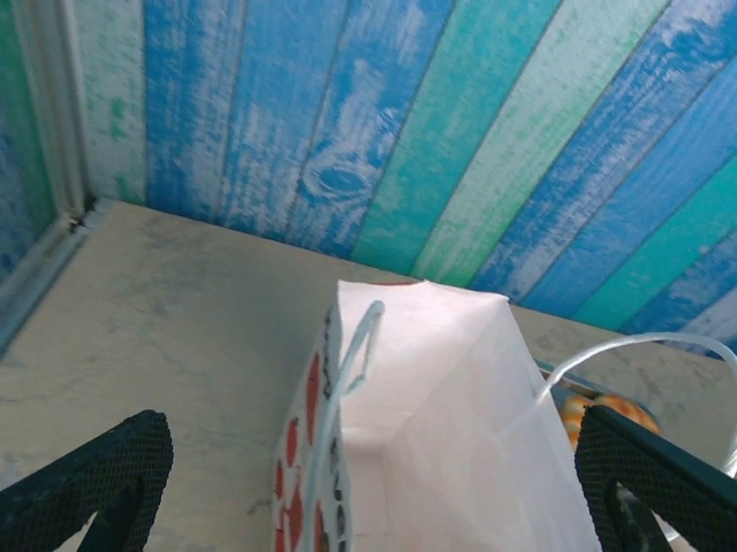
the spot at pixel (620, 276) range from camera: 67.3 centimeters
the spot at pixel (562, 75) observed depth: 47.3 centimeters
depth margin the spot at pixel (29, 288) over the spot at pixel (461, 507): 17.8 centimeters
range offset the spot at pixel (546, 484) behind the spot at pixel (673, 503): 18.0 centimeters
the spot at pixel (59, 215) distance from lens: 56.8 centimeters
